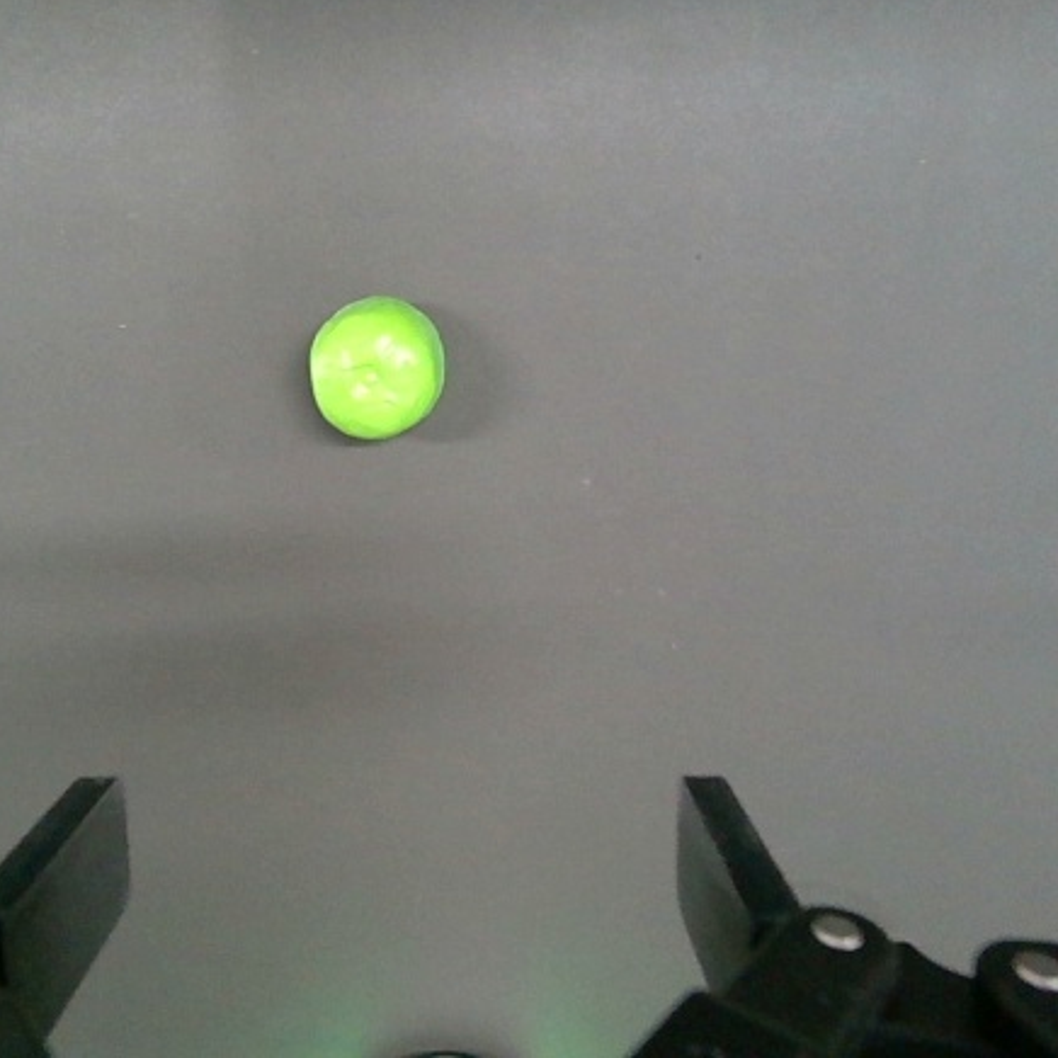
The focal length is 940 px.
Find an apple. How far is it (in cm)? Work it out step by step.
Location: (377, 367)
Opposite edges: (377, 297), (377, 440)
Size in the image = 440 - 297 = 143 px
Actual size ≈ 7.8 cm
Distance from the camera = focal length * actual size / size in the image = 940 * 7.8 / 143 = 51.3 cm
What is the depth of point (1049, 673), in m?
0.60
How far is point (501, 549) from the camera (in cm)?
58.9
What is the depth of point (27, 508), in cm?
58.7
